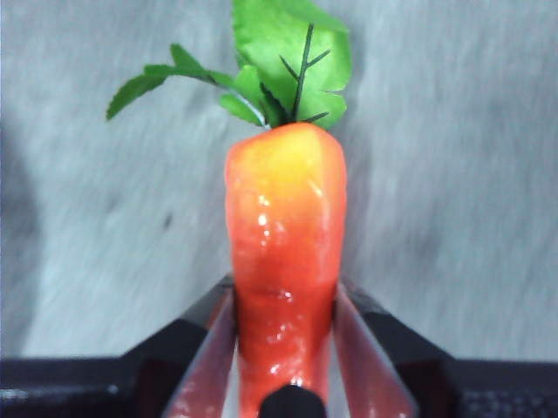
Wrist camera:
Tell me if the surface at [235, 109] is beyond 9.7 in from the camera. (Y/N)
N.
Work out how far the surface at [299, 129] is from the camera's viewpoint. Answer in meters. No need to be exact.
0.11 m.
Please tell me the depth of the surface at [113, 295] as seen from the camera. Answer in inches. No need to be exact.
6 in.
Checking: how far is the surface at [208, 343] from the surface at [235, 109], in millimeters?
80 mm.
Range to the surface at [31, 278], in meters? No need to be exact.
0.16 m.
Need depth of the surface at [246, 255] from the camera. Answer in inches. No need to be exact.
4 in.
